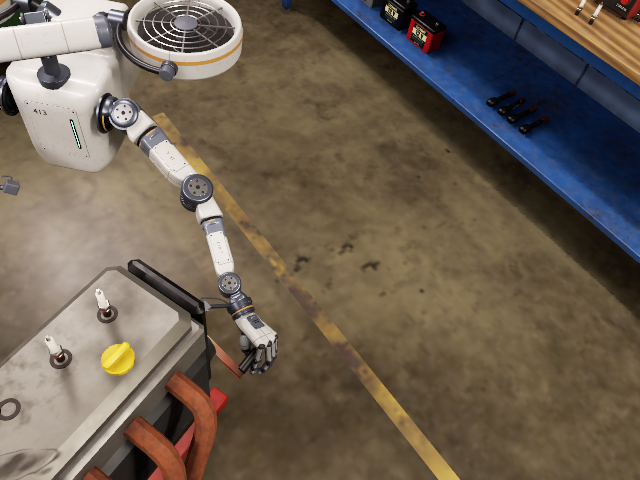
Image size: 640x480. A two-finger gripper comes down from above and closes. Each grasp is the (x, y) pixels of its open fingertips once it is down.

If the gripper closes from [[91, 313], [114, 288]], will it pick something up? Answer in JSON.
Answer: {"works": true}

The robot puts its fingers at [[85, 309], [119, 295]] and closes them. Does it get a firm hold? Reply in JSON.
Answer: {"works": true}

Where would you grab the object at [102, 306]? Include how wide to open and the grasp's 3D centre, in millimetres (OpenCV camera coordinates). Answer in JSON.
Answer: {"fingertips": [[86, 310], [119, 292]], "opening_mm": 57, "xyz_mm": [-353, 100, 902]}

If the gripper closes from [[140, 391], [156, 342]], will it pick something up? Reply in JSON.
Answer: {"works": false, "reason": "misses"}

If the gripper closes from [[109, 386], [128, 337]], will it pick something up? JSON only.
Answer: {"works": true}

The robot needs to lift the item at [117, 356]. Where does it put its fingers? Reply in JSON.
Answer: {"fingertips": [[111, 353], [135, 372]]}

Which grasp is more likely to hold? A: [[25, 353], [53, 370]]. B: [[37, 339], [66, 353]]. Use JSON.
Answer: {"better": "B", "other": "misses"}

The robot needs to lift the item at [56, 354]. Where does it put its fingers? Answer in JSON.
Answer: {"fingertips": [[42, 353], [63, 340]]}

